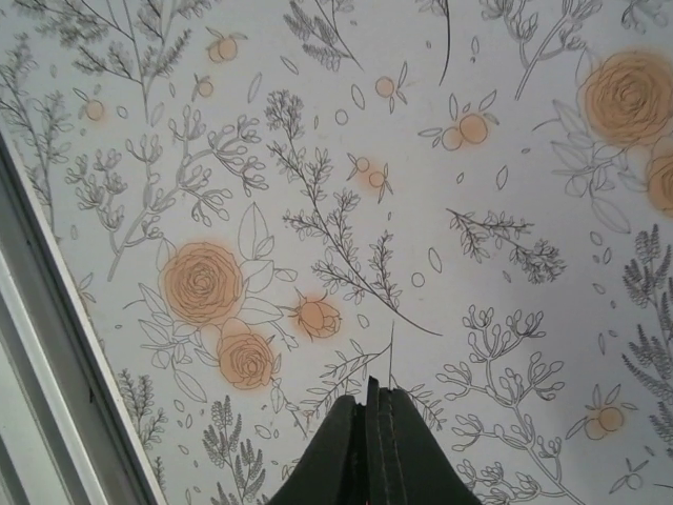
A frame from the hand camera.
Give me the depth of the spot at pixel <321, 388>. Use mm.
206 mm
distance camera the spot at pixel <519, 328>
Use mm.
190 mm
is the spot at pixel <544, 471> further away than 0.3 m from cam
nope
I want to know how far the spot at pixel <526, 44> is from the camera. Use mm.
185 mm
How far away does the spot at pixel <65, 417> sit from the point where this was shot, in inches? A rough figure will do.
9 in
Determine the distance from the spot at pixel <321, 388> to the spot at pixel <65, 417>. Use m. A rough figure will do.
0.13 m
